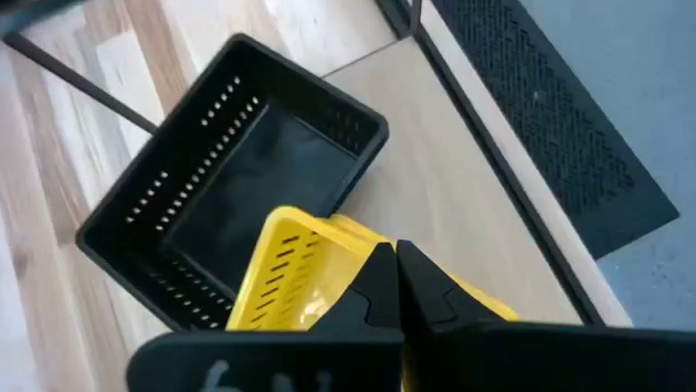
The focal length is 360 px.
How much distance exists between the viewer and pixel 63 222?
0.328 meters

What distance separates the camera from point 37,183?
1.114 ft

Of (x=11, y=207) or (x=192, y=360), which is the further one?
(x=11, y=207)

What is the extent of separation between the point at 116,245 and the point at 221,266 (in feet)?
0.207

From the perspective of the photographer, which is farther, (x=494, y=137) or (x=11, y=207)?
(x=11, y=207)

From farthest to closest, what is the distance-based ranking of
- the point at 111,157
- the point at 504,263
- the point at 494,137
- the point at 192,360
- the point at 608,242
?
the point at 608,242 → the point at 111,157 → the point at 494,137 → the point at 504,263 → the point at 192,360

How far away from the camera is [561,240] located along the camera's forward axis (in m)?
0.256

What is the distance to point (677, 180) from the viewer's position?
3.507 ft

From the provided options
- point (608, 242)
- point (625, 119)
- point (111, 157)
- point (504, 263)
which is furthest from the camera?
point (625, 119)

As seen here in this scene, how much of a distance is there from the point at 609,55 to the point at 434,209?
1326mm

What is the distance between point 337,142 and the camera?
24.9 cm

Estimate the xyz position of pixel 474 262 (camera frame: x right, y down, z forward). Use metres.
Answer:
(0.085, 0.045, 0.240)

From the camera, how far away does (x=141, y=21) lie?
0.368 metres

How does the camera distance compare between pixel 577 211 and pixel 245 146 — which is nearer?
pixel 245 146

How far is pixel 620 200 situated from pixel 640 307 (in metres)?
0.716

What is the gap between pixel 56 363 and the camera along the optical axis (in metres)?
0.301

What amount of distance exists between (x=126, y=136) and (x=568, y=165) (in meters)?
0.593

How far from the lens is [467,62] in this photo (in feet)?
0.993

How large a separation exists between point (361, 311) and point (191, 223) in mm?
219

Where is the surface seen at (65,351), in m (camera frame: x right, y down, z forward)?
(-0.238, 0.131, 0.302)

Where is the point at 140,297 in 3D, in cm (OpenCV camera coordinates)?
(-11.3, 5.5, 19.5)

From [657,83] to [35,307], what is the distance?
1.595 metres

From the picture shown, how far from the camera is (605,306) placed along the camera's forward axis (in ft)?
0.805
